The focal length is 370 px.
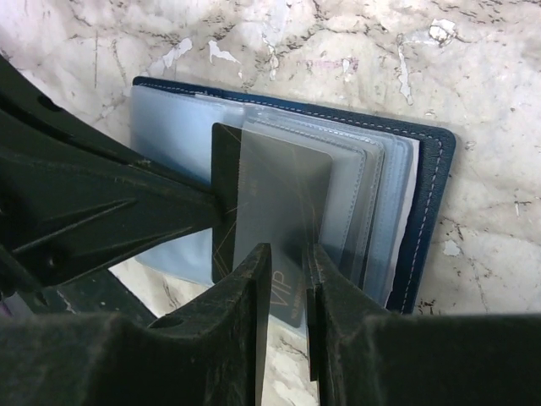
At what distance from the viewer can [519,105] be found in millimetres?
105

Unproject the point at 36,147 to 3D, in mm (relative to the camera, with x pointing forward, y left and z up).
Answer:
(138, 83, 20)

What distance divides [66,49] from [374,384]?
0.913 ft

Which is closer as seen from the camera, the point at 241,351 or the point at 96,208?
the point at 241,351

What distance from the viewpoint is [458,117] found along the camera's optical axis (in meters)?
0.116

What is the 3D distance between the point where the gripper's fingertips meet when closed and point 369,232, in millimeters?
35

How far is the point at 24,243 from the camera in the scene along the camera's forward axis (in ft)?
0.497

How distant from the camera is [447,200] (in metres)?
0.123

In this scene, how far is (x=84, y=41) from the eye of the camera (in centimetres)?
23.1

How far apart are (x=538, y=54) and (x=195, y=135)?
0.133 meters

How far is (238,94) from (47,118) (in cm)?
7.6

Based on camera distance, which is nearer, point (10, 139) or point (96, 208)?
point (10, 139)

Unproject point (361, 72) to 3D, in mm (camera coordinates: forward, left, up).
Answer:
(133, -34, 48)

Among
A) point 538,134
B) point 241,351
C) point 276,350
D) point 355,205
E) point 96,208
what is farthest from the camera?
point 276,350

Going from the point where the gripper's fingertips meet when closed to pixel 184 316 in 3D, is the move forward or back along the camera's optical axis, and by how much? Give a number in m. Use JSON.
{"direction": "back", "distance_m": 0.071}

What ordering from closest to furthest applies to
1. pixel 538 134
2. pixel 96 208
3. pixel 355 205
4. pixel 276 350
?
pixel 538 134, pixel 355 205, pixel 96 208, pixel 276 350

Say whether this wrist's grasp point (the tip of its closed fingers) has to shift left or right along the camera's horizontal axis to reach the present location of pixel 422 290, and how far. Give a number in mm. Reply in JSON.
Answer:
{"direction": "right", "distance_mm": 51}

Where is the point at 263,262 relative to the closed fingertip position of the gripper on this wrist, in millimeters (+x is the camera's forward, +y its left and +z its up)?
(-29, 10, 0)

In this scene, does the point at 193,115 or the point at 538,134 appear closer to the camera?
the point at 538,134

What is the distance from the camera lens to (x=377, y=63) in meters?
0.128

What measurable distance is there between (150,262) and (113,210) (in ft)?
0.247

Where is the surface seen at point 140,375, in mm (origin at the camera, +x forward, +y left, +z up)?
(38, 13, -17)

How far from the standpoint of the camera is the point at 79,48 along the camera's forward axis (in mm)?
236

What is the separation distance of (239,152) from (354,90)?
0.054 meters

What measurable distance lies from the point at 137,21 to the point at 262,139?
4.29 inches

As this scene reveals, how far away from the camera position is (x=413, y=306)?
0.134m

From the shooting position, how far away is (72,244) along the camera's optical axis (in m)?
0.165
